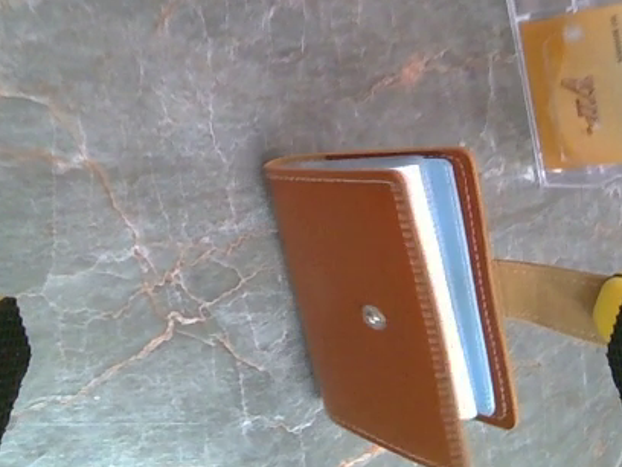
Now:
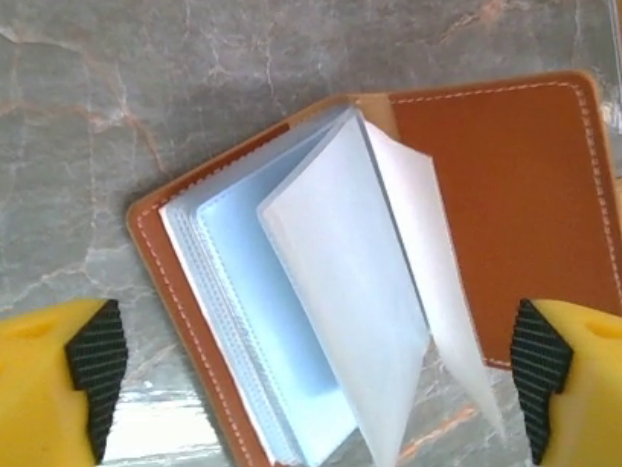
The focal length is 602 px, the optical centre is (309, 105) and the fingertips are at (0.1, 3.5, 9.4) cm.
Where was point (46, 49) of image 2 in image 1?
[19, 102]
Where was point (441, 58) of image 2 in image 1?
[366, 113]
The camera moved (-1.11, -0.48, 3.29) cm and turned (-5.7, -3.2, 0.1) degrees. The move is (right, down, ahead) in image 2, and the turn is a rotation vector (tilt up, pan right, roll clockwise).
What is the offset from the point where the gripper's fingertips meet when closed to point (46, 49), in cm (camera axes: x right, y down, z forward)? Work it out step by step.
Match in image 1: (19, 102)
Lens distortion: small, but the parallax is too slight for a reliable depth
Depth by eye ≈ 15.3 cm
Right of the camera = (x − centre x) × depth / focal length = (46 − 309) × 15.3 / 602 = -6.7 cm
Down from the camera = (y − centre y) × depth / focal length = (49 − 105) × 15.3 / 602 = -1.4 cm
From the fingertips = (right, down, depth) − fingertips = (-6.7, -1.4, 15.3) − (0.1, 3.5, 9.4) = (-6.8, -4.9, 5.9) cm
Between the fingers? no
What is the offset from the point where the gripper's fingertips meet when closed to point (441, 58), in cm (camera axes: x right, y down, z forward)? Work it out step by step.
Match in image 1: (366, 113)
Lens distortion: small
With the camera's turn undone = (366, 113) rotated by (5.7, 3.2, -0.1) degrees = (400, 53)
Shift in x = 400 − 441 = -41 px
Pixels from centre = 400 − 309 = 91 px
Depth = (focal length × move right − pixels from centre × move ahead) / shift = (602 × (-1.11) − 91 × 3.29) / (-41) = (-668.22 − 299.39) / (-41) = -967.61 / (-41) = 23.6 cm
Right of the camera = (x − centre x) × depth / focal length = (441 − 309) × 23.6 / 602 = 5.2 cm
Down from the camera = (y − centre y) × depth / focal length = (58 − 105) × 23.6 / 602 = -1.8 cm
From the fingertips = (right, down, depth) − fingertips = (5.2, -1.8, 23.6) − (0.1, 3.5, 9.4) = (5.1, -5.3, 14.2) cm
Between the fingers? no
